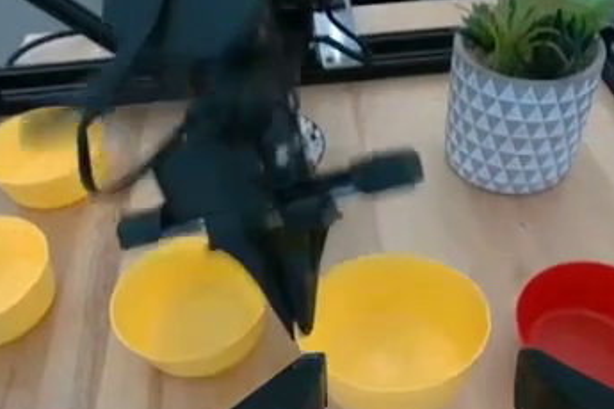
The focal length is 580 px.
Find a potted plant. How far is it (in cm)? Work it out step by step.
Position in the image: (529, 50)
Opposite edges: (453, 69), (595, 92)
Size in pixels = sqrt((595 - 453)^2 + (92 - 69)^2) = 144 px
Physical size ≈ 12.2 cm
Distance from the camera = focal length * physical size / size in pixels = 580 * 12.2 / 144 = 49.1 cm
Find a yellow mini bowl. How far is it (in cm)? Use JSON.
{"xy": [185, 306], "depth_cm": 47.0}
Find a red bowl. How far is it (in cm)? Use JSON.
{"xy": [597, 317], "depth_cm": 46.0}
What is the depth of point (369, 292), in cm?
40.1
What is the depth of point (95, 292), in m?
0.49
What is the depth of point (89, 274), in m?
0.51
